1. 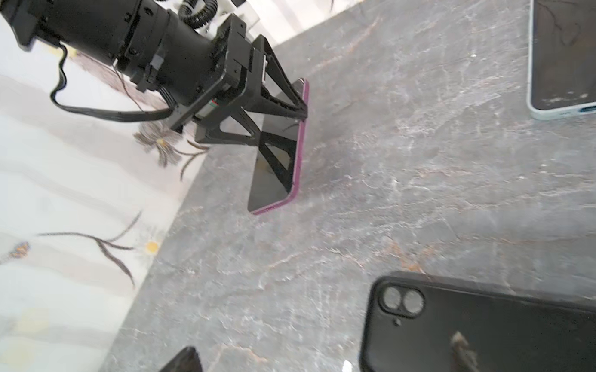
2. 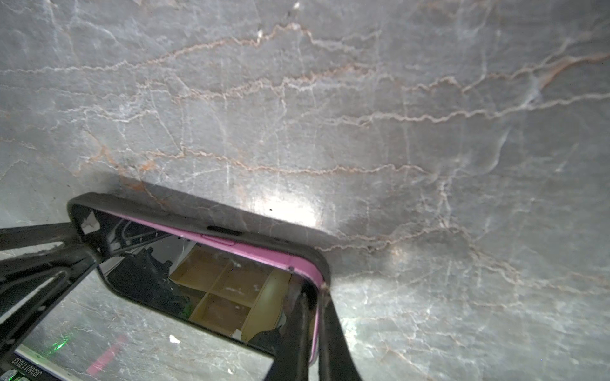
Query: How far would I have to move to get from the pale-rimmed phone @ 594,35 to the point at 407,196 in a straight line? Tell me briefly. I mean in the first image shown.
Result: Between the pale-rimmed phone @ 594,35 and the point at 407,196, the distance is 18.1 cm.
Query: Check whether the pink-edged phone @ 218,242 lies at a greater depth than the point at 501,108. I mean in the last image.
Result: yep
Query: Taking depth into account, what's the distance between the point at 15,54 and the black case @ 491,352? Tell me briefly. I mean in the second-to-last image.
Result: Between the point at 15,54 and the black case @ 491,352, the distance is 69.9 cm.
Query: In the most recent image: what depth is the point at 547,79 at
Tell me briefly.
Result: Looking through the camera, the point at 547,79 is about 6.2 cm away.
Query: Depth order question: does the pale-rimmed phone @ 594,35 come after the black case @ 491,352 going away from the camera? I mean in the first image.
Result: yep
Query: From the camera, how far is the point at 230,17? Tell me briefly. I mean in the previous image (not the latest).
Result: The point at 230,17 appears at a camera distance of 25.3 cm.
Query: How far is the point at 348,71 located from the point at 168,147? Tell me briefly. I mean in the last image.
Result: A string stretched from the point at 348,71 to the point at 168,147 would measure 9.1 cm.
